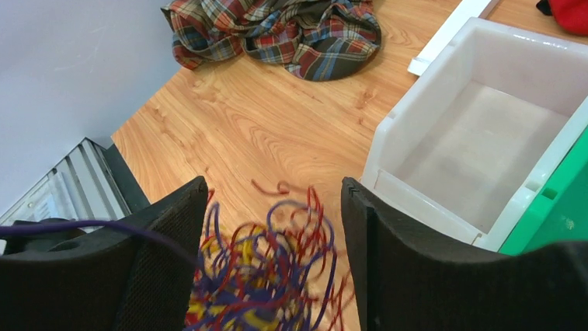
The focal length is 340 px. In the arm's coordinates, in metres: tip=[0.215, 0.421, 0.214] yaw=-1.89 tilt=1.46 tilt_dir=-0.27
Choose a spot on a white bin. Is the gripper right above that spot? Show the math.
White bin: pixel (475, 137)
Going straight down, the gripper lands at: (363, 277)
Offset right in the picture ~ 0.126 m
Offset up in the picture ~ 0.120 m
Picture right, in the arm's axes = (cos(yaw), sin(yaw)) = (cos(-1.89), sin(-1.89)) = (-0.314, -0.949)
Picture up, in the arm's axes = (-sin(yaw), cos(yaw)) = (0.949, -0.314)
Move = offset right * picture right + offset up * picture up = 0.126 * (-0.314, -0.949) + 0.120 * (0.949, -0.314) = (0.074, -0.157) m
Goal = tip + move = (0.215, 0.421) + (0.074, -0.157) = (0.289, 0.264) m
Length of the move = sqrt(0.074**2 + (-0.157)**2) = 0.174 m
Lined up (within 0.02 m)? 0.174 >= 0.02, so no
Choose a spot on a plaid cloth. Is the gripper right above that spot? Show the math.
Plaid cloth: pixel (280, 8)
Going straight down, the gripper lands at: (363, 277)
Offset right in the picture ~ -0.056 m
Offset up in the picture ~ 0.330 m
Picture right, in the arm's axes = (cos(yaw), sin(yaw)) = (cos(-1.89), sin(-1.89)) = (-0.314, -0.949)
Picture up, in the arm's axes = (-sin(yaw), cos(yaw)) = (0.949, -0.314)
Move = offset right * picture right + offset up * picture up = -0.056 * (-0.314, -0.949) + 0.330 * (0.949, -0.314) = (0.331, -0.050) m
Goal = tip + move = (0.215, 0.421) + (0.331, -0.050) = (0.546, 0.371) m
Length of the move = sqrt(0.331**2 + (-0.050)**2) = 0.335 m
Lined up (within 0.02 m)? 0.335 >= 0.02, so no
